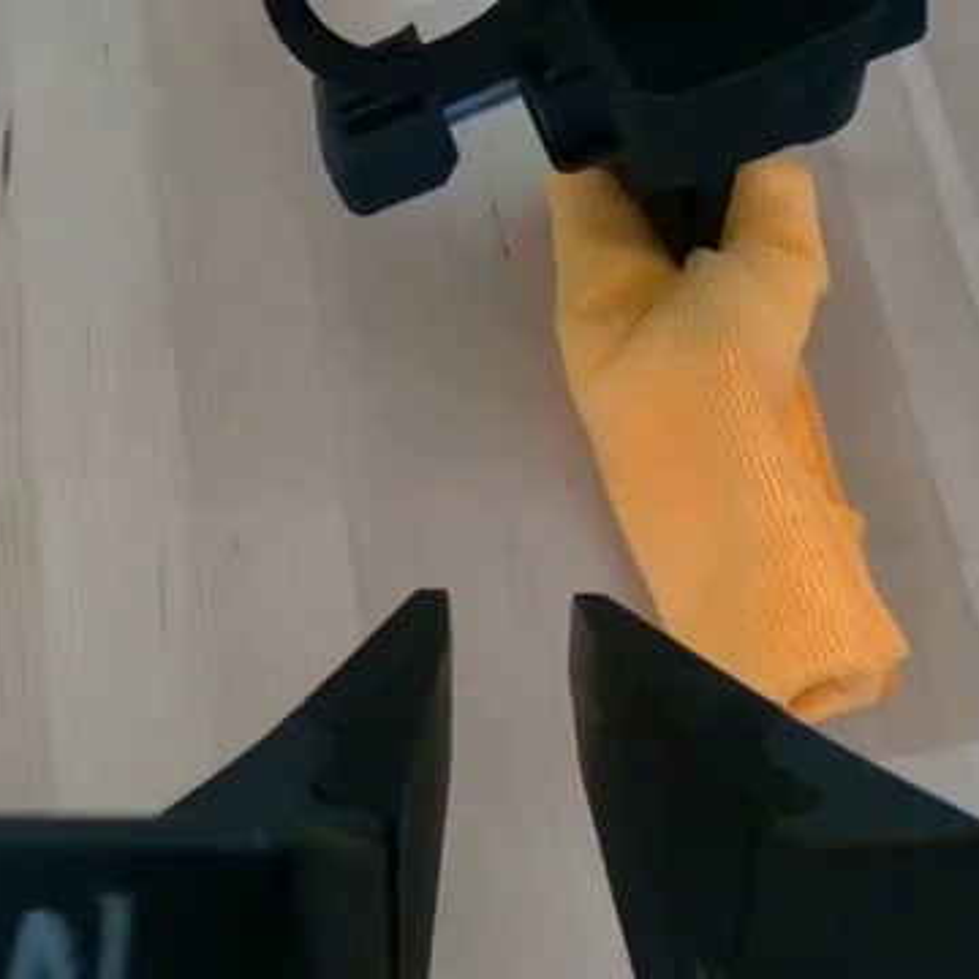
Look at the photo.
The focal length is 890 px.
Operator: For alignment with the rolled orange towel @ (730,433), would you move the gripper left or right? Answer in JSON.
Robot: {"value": "right"}
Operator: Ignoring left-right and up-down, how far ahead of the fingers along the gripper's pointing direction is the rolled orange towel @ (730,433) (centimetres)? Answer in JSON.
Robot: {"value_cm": 13.7}
